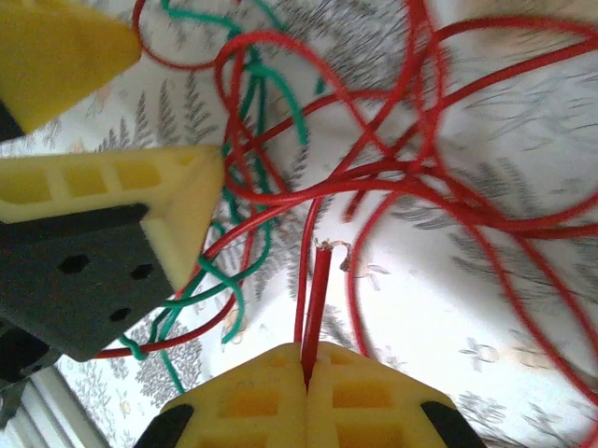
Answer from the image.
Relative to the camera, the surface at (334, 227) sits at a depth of 14 centimetres.
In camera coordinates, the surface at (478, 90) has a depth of 12 centimetres.
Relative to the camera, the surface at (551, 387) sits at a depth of 11 centimetres.
